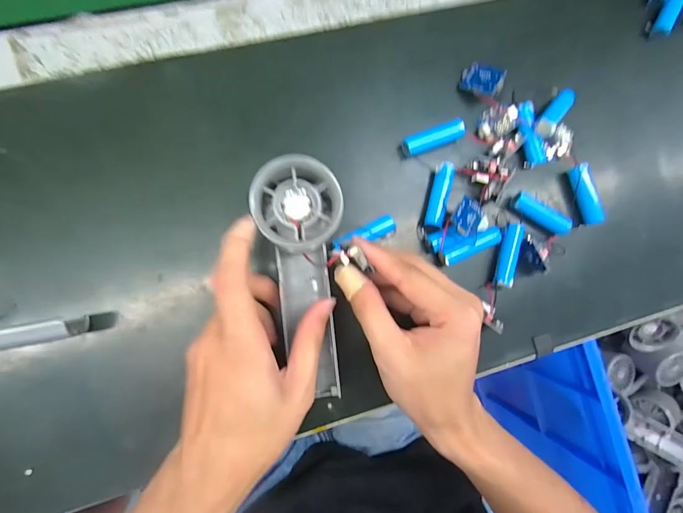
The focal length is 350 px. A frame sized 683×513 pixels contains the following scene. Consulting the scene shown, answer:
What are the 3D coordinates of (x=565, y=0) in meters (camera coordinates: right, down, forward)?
(0.200, -0.228, 0.316)

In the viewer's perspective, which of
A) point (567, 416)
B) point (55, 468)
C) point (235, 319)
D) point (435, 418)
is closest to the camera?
point (235, 319)

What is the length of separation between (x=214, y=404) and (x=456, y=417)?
0.146 m

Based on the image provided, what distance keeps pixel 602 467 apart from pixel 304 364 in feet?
1.520

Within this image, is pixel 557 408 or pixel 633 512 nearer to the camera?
pixel 633 512

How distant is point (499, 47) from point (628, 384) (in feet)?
1.604

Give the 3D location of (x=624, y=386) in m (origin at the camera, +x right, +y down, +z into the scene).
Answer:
(0.398, 0.183, 0.497)

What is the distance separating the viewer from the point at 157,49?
0.272 meters

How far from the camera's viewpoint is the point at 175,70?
0.898 feet

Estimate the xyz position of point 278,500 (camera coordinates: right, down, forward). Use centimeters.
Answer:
(-6.4, 25.0, 36.2)

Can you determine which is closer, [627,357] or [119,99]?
[119,99]

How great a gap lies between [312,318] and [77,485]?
208 millimetres

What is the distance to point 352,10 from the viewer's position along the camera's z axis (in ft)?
0.958

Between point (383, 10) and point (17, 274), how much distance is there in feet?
1.154

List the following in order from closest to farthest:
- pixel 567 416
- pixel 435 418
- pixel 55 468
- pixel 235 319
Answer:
pixel 235 319 → pixel 435 418 → pixel 55 468 → pixel 567 416

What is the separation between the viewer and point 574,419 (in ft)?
1.561

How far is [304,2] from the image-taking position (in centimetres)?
28.6

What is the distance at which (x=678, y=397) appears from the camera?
1.721ft

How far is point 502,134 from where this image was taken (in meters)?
0.290

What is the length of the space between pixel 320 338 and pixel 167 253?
158mm

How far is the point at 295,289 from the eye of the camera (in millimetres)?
248

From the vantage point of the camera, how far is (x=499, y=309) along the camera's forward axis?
292 millimetres
